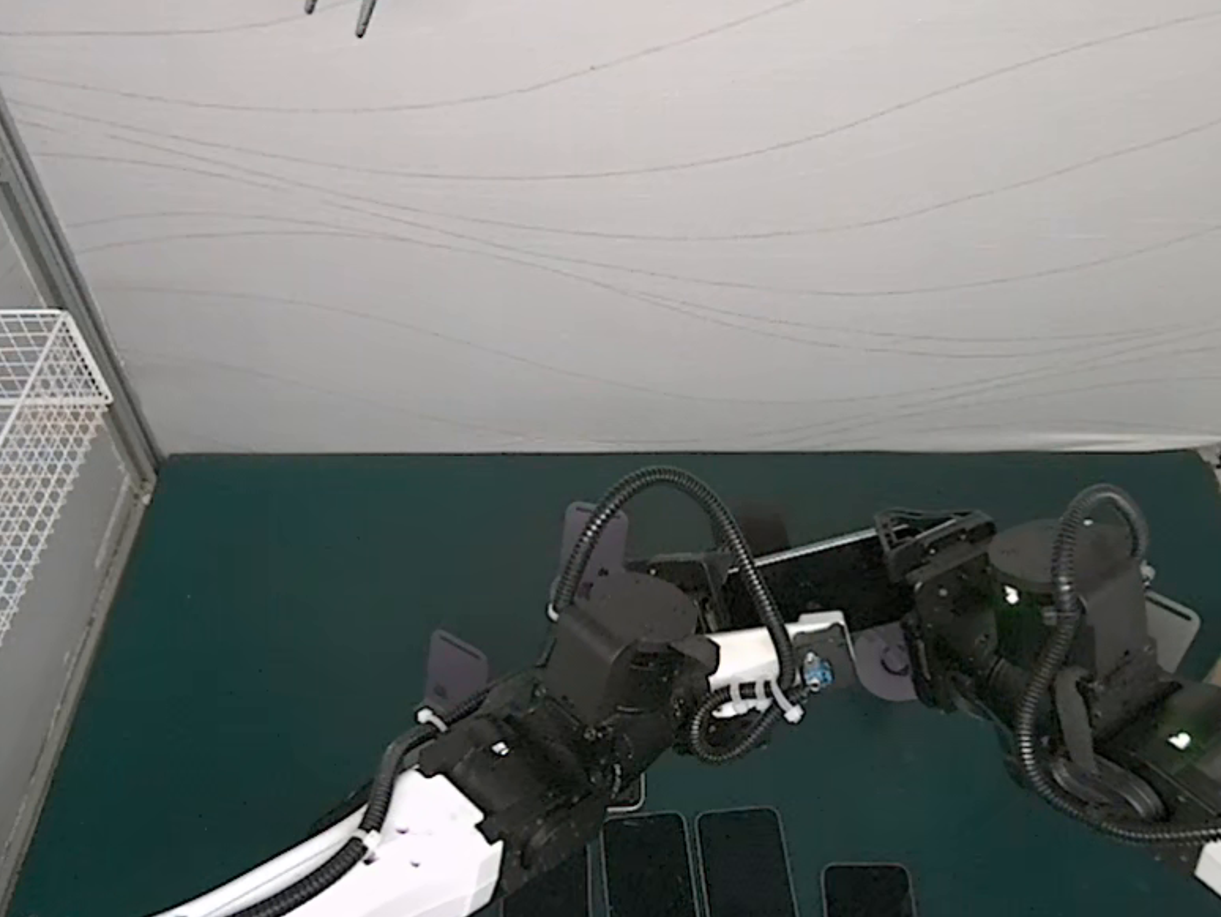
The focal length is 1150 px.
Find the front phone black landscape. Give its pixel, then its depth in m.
(652, 887), 0.930 m
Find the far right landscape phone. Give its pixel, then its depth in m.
(751, 902), 0.917 m
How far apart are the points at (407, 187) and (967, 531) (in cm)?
61.3
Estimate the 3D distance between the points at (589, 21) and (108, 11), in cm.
37.5
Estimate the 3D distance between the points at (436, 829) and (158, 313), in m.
0.794
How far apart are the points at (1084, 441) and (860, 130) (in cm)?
49.6
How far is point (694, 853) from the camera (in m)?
0.941
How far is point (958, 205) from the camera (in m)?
1.041
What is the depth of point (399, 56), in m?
0.908
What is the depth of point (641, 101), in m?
0.955
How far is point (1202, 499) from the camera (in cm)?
123.9
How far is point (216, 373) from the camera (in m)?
1.191
